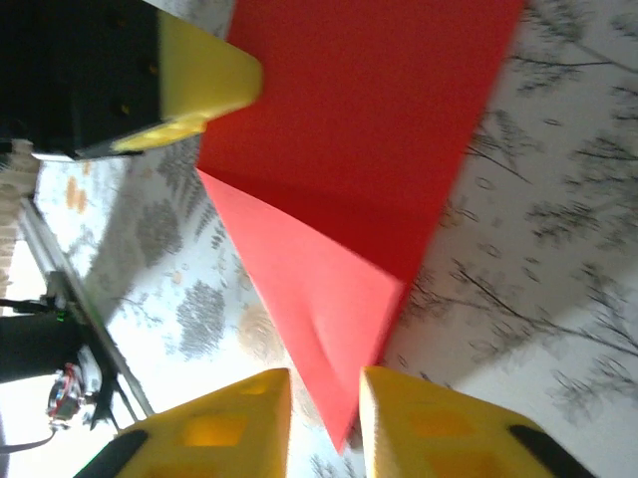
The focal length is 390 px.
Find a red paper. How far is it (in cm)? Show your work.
Position in the image: (326, 176)
Opposite edges: (204, 138), (435, 226)
Span in the image = sqrt((435 - 204)^2 + (226 - 138)^2) = 247 px
Actual span: about 10.2 cm
Distance = focal length * actual span / span in the image = 390 * 10.2 / 247 = 16.1 cm
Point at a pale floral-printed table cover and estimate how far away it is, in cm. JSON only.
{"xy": [519, 319], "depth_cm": 12.6}
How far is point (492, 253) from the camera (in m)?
0.133
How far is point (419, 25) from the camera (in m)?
0.139
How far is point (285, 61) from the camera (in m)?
0.150
